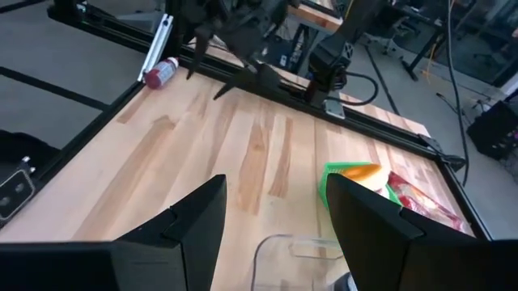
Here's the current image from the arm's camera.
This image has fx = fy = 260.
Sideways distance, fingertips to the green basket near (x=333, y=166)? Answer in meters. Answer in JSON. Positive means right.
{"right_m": 0.119}

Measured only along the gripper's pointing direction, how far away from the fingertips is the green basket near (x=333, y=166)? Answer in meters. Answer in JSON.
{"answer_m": 0.312}

